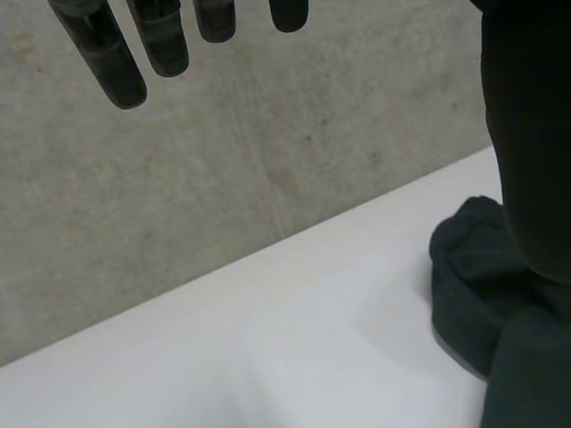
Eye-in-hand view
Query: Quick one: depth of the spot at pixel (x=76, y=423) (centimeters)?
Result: Approx. 50.7 cm
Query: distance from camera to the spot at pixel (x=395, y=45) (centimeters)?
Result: Approx. 79.0 cm
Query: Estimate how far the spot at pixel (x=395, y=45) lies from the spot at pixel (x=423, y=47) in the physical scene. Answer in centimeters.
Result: Approx. 6.2 cm
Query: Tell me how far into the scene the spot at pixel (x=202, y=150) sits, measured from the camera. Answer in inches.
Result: Approx. 28.4 in
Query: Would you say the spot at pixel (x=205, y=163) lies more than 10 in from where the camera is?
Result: Yep
